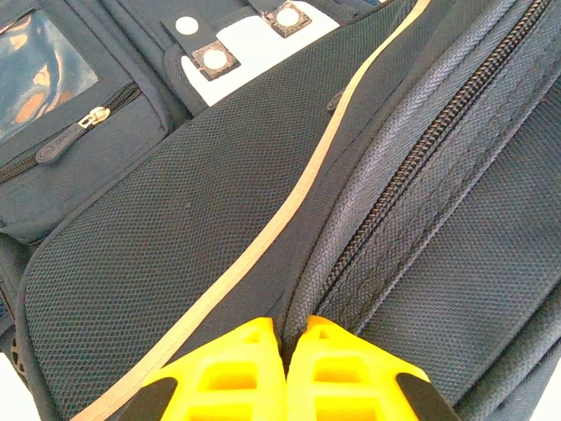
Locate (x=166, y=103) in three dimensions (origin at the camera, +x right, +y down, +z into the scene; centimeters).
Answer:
(-7.5, -6.9, 22.4)

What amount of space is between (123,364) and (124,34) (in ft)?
0.706

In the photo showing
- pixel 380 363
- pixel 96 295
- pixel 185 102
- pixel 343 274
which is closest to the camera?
pixel 380 363

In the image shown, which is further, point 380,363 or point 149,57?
point 149,57

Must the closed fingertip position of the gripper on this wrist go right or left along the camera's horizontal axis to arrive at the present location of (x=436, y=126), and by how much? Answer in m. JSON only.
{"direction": "right", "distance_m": 0.041}

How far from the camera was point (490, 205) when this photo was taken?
10.6 centimetres

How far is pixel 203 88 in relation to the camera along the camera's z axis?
0.221 meters

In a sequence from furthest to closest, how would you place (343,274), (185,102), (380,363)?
1. (185,102)
2. (343,274)
3. (380,363)

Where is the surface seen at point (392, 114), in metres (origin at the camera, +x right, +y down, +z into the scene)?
(0.028, -0.024, 0.088)

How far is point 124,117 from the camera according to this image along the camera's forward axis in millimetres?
216

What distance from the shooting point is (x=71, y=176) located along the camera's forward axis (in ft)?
0.666

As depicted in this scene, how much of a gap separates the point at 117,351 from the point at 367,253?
0.098m

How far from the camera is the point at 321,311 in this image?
9.4cm

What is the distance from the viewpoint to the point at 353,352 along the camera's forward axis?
7.1 cm

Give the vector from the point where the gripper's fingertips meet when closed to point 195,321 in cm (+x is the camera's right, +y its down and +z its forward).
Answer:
(-3.4, 0.7, 3.4)

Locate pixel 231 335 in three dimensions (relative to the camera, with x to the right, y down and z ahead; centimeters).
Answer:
(-1.2, 3.0, 8.0)

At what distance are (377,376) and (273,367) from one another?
19 mm

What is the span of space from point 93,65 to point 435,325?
0.248m

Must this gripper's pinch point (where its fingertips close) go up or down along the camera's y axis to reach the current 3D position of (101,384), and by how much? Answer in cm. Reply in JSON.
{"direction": "down", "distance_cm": 2.8}

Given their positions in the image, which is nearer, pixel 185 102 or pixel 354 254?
pixel 354 254

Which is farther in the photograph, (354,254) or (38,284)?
(38,284)

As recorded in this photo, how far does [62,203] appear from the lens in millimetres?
199

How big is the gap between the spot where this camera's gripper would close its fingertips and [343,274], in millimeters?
23

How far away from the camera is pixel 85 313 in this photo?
13.2 centimetres

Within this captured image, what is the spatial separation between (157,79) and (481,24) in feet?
0.647

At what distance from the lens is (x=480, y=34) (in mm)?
94

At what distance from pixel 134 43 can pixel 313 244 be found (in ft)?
0.711
